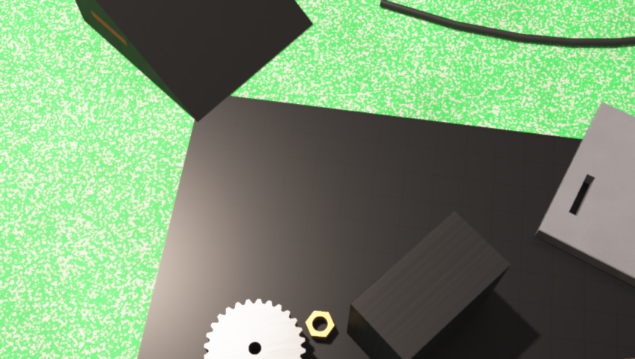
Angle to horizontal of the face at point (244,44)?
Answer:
Roughly 32 deg.
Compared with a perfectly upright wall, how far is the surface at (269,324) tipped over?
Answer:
Roughly 90 deg.
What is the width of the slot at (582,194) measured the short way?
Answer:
Roughly 0.5 cm.
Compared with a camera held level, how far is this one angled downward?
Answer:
Roughly 65 deg.
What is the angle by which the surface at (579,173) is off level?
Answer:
Roughly 0 deg.
